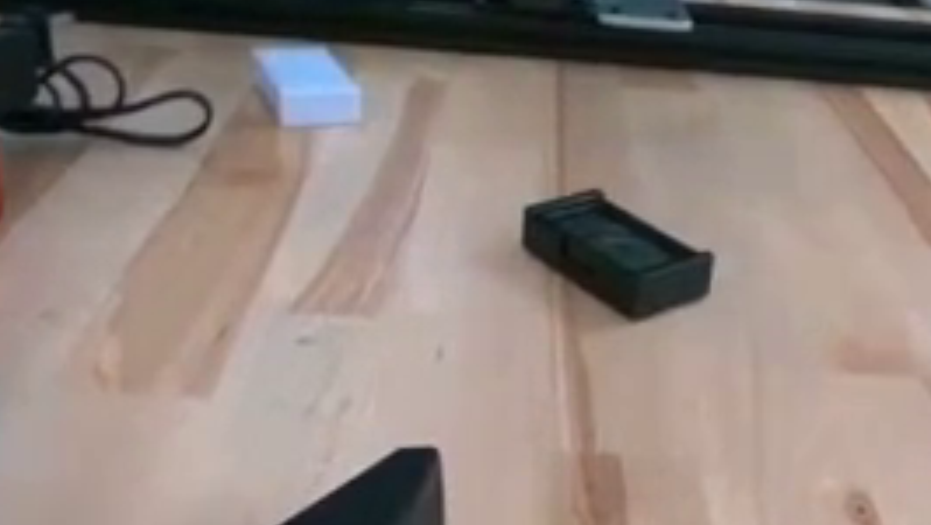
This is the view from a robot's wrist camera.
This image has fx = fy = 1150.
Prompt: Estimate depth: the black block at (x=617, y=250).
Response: Looking through the camera, the black block at (x=617, y=250) is about 38.3 centimeters away.

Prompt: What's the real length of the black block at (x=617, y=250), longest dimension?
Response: The estimated length of the black block at (x=617, y=250) is 6.7 centimeters.

